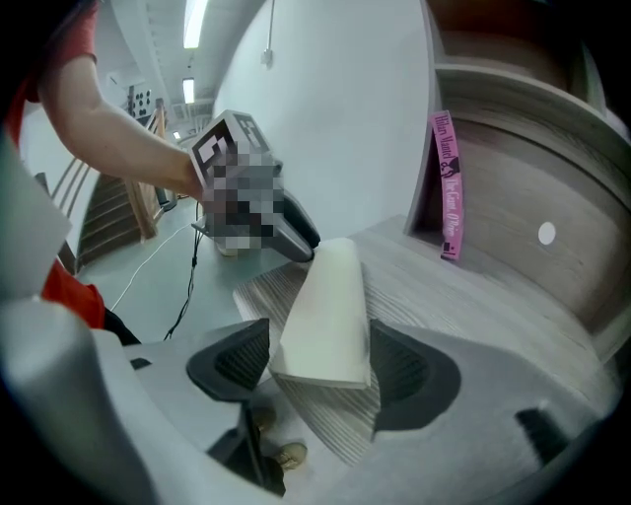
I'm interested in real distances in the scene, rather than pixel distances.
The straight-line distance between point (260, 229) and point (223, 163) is 79 mm.
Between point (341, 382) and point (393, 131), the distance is 527 mm.
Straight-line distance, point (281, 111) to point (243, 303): 1000 mm.
